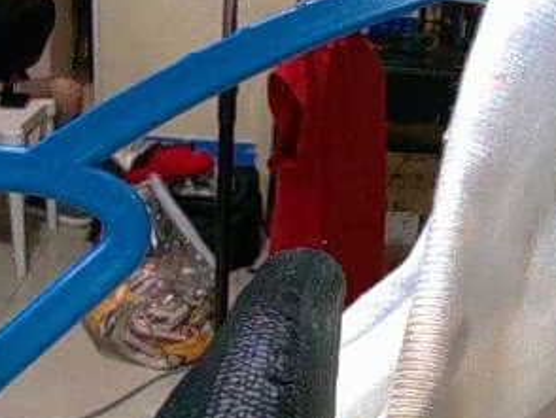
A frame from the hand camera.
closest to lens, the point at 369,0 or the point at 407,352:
point at 407,352
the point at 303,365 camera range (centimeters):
7.2
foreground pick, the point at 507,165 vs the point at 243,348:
point at 243,348
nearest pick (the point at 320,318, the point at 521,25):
point at 320,318
